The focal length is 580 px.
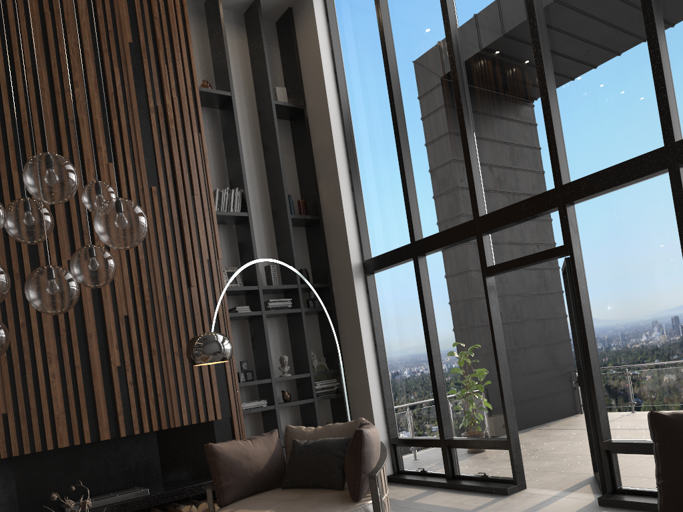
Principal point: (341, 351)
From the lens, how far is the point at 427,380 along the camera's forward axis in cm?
621

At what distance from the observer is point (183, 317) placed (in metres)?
5.69

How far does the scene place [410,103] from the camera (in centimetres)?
602

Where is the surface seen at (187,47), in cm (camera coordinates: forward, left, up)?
(603, 160, 314)

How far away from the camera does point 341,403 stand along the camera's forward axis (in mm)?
6972

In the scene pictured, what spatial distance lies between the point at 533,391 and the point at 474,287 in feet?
14.0

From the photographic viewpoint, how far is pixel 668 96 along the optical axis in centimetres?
396

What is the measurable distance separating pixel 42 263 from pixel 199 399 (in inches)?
71.8

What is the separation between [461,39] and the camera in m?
5.41

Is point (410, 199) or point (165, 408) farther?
point (410, 199)

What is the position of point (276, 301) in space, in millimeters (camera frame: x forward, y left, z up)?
(6576, 733, 564)

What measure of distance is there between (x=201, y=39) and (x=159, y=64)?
3.70 feet

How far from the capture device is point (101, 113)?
543cm

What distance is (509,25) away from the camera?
4.99 meters

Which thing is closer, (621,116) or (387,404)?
(621,116)

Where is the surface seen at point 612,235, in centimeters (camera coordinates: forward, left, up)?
(445, -207, 89)

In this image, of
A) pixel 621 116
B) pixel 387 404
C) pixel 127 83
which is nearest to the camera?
pixel 621 116

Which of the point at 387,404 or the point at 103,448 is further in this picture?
the point at 387,404

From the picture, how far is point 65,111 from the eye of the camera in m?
5.26

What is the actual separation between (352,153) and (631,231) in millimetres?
3476

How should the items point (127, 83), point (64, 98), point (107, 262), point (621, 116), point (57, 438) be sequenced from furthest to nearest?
1. point (127, 83)
2. point (64, 98)
3. point (57, 438)
4. point (621, 116)
5. point (107, 262)

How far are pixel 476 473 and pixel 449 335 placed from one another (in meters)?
1.39

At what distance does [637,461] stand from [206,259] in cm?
427
